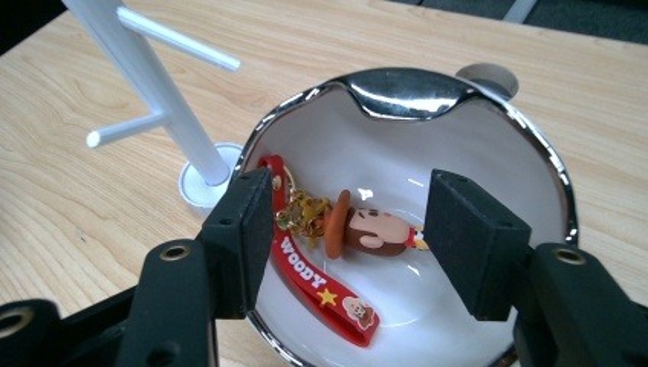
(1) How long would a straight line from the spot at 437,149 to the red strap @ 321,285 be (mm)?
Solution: Looks like 89 millimetres.
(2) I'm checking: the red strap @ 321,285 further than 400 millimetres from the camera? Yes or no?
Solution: no
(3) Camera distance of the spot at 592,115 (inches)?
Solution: It's about 9.4 inches away.
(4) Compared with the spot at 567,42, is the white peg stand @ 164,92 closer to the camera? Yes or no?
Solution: yes
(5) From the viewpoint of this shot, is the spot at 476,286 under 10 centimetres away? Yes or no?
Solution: yes
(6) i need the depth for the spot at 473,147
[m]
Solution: The camera is 0.147 metres from the spot at 473,147.
